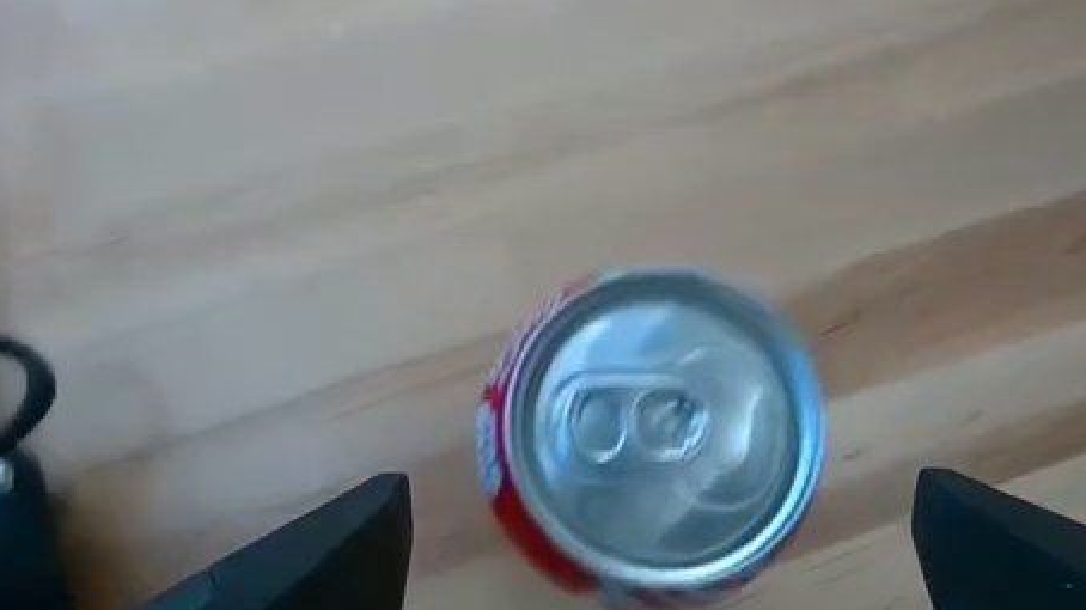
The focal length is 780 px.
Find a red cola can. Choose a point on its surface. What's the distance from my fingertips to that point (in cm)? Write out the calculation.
Where the fingertips would meet: at (666, 513), depth ≈ 11.0 cm
Red cola can: at (649, 415), depth ≈ 13.5 cm
Forward = object depth - fingertip depth = 13.5 - 11.0 = 2.5 cm
Right of the fingertips ≈ -0.1 cm
Down from the fingertips ≈ -1.3 cm
Straight-line distance = sqrt(forward^2 + right^2 + down^2) = sqrt(2.5^2 + (-0.1)^2 + (-1.3)^2) = 2.8 cm
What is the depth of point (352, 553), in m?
0.086
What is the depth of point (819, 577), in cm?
25.1
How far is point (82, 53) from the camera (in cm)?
26.4
